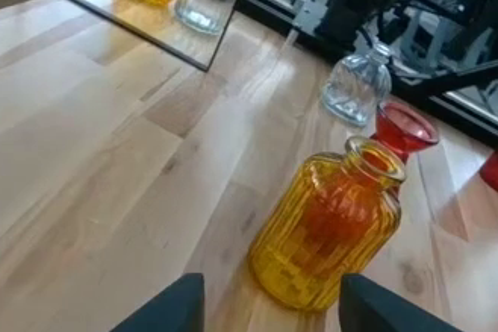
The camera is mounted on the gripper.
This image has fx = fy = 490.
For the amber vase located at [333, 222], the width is 56 mm.
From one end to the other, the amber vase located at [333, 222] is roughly 101 mm.
